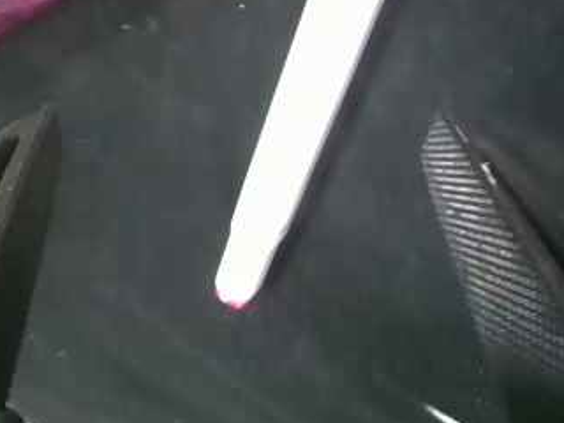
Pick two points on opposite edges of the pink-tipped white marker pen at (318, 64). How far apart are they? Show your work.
True size ≈ 1.6 cm
Opposite edges: (288, 53), (351, 77)
Size in the image = √((351 - 288)² + (77 - 53)²) = 67 px
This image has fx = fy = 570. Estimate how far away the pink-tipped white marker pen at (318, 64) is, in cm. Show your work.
Distance from the camera = focal length · true size / size in the image = 570 · 1.6 / 67 = 13.6 cm
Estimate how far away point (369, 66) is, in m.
0.14
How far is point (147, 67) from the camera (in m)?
0.17
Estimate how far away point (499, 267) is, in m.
0.10
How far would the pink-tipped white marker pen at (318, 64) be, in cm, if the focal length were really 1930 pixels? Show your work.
Distance from the camera = focal length · true size / size in the image = 1930 · 1.6 / 67 = 46.1 cm
